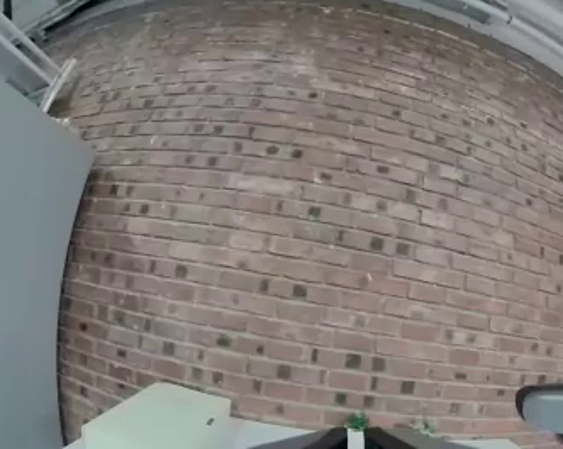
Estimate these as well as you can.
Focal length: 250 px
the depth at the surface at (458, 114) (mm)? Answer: ~830 millimetres
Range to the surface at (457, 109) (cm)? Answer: ~83.8 centimetres
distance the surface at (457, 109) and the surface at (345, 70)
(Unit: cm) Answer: ~43.9 centimetres
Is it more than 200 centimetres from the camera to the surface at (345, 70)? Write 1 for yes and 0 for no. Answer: 0
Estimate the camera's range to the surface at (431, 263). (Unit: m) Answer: ~0.683 metres
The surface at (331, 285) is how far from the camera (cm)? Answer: ~71.1 centimetres
